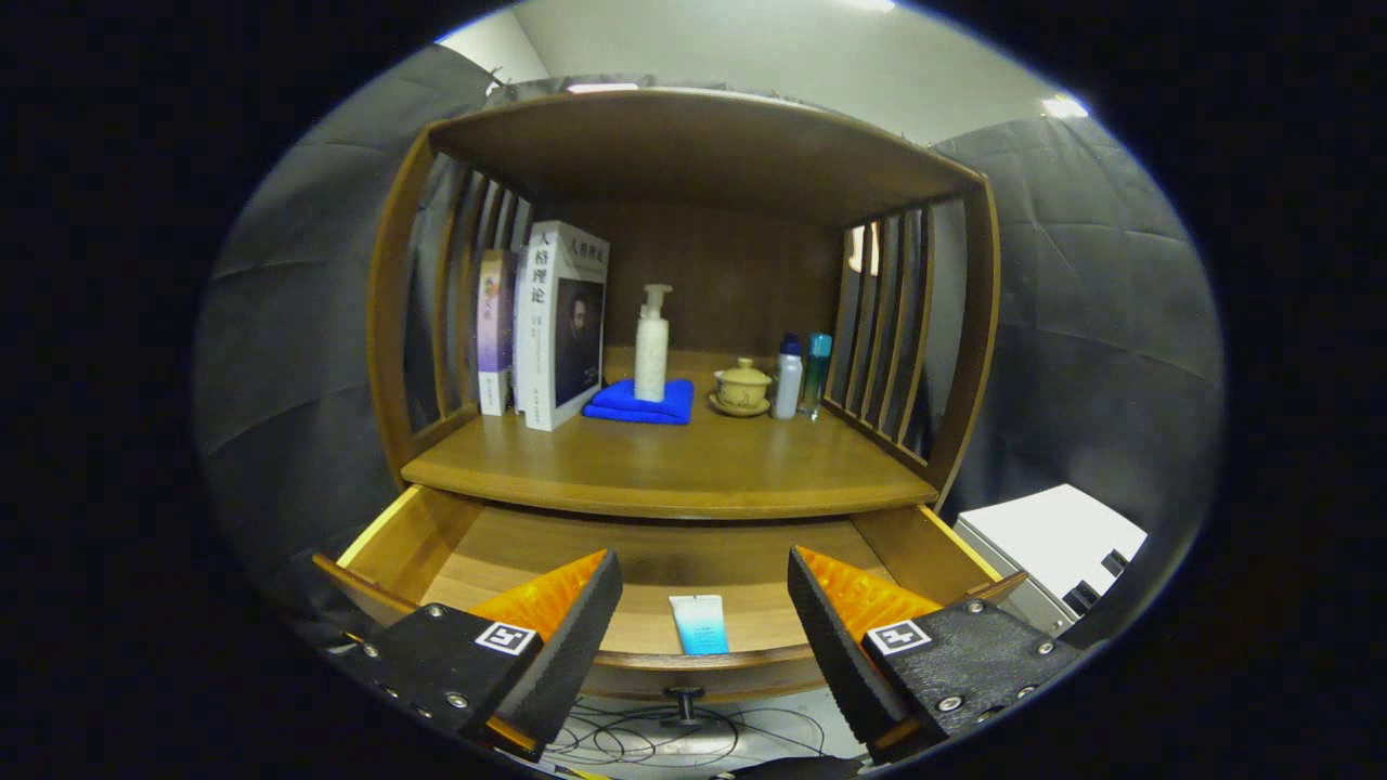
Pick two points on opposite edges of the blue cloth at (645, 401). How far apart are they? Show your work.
True size ≈ 13.8 cm
Edges: (591, 401), (691, 401)
Size in pixels = 691 - 591 = 100 px
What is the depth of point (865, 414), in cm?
48.0
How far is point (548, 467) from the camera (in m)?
0.305
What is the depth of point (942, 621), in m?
0.061
